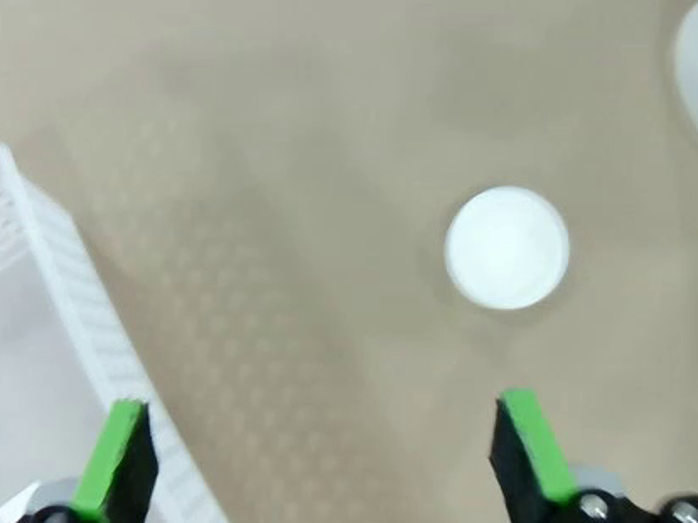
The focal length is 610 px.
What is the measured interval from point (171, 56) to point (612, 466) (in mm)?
295

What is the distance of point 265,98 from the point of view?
28.2 centimetres

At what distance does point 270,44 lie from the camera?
28.6 cm

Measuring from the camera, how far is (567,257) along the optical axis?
262 millimetres

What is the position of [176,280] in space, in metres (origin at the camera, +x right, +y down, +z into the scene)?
(-0.079, 0.009, 0.273)

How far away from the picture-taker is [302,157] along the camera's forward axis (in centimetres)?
27.9

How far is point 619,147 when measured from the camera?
0.28 m

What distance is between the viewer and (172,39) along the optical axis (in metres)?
0.29

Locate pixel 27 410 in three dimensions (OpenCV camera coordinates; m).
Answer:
(-0.154, 0.073, 0.260)

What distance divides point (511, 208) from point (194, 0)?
19.0 cm

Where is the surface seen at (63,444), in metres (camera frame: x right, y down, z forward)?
(-0.134, 0.088, 0.259)

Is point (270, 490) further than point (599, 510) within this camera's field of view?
Yes

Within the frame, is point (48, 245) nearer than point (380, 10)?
Yes

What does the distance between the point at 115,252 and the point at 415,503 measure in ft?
0.60

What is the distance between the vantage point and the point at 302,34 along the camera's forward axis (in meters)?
0.29

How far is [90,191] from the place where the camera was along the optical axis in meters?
0.28

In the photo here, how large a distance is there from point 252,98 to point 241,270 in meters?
0.08

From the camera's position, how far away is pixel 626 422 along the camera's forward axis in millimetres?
265

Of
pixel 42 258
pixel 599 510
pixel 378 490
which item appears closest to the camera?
pixel 599 510

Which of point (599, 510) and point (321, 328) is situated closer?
point (599, 510)

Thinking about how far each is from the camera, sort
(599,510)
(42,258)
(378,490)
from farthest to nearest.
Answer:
(378,490), (42,258), (599,510)

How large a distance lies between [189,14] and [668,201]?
26.1 cm

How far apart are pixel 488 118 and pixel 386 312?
10.4 centimetres
